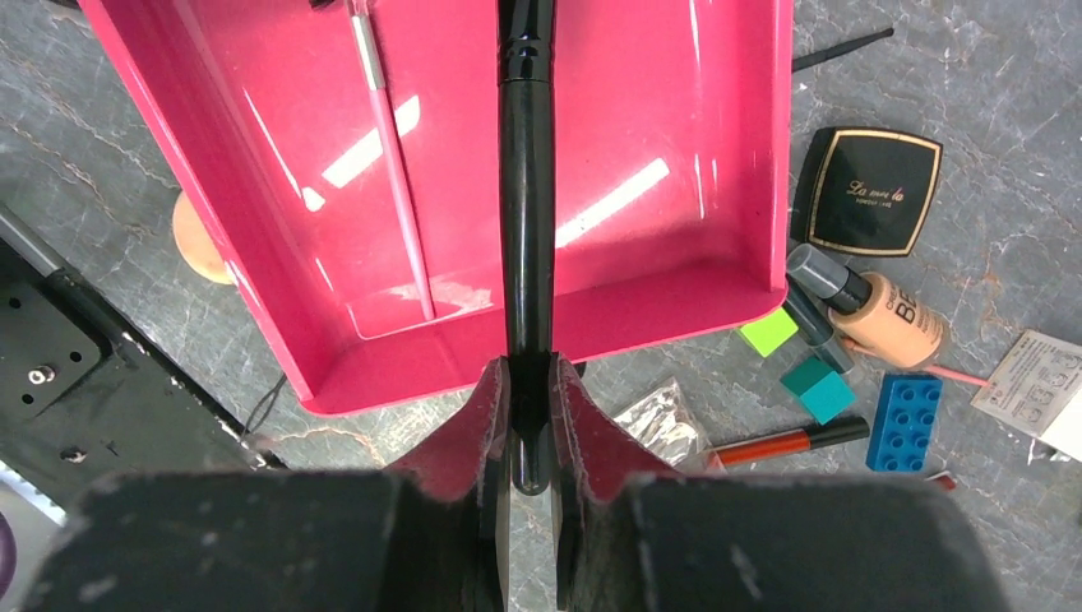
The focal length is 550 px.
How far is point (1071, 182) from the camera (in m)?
0.314
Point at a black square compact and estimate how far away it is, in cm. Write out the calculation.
Position in the image: (869, 172)
Endpoints: (800, 178), (928, 203)
Span in the image = sqrt((928 - 800)**2 + (203 - 178)**2) = 130 px
Actual span ~ 6.8 cm
Depth = focal length * actual span / span in the image = 550 * 6.8 / 130 = 28.8 cm
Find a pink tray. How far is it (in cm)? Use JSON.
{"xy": [241, 75], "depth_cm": 16.3}
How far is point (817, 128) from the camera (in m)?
0.300
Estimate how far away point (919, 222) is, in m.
0.297
